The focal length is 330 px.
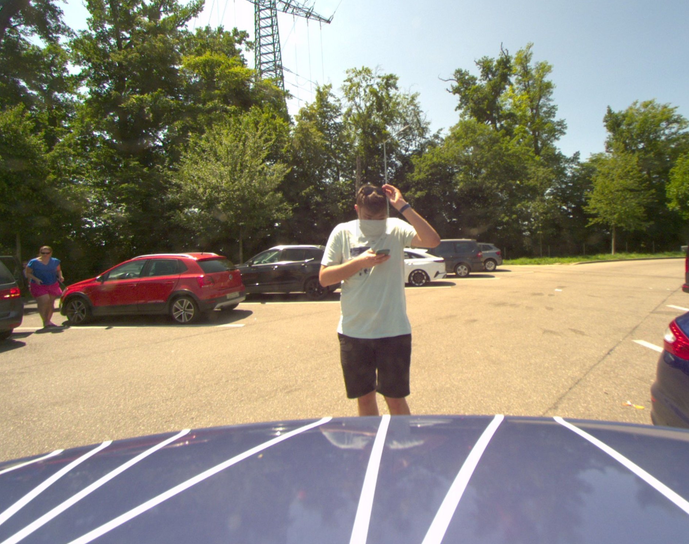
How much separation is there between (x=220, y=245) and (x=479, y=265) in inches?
644

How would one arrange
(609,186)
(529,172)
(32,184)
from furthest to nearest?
(529,172) > (609,186) > (32,184)

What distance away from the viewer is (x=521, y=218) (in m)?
26.7

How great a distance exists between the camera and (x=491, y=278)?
14.0 meters

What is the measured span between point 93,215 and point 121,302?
1611cm

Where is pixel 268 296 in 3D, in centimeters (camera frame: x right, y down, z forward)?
(-205, 68, 1003)

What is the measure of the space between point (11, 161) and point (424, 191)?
21.7 metres

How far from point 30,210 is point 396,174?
22920 millimetres

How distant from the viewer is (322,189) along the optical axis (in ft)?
101

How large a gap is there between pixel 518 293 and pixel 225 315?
8423 mm

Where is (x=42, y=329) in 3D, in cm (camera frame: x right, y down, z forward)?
(-614, 115, 795)

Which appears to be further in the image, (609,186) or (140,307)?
(609,186)

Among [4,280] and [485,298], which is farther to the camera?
[485,298]

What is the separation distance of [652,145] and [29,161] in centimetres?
4960

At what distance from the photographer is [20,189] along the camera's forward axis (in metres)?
13.1

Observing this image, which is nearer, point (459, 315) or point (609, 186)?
point (459, 315)

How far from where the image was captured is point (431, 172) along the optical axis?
26.0 m

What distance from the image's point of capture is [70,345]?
23.0 ft

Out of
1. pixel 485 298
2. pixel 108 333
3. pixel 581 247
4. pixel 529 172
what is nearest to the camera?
pixel 108 333

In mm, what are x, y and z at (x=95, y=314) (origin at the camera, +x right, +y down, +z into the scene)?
(-5107, 850, 7854)

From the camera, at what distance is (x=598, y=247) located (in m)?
31.0

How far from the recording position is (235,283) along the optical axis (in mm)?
8230

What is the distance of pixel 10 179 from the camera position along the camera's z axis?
12.9m
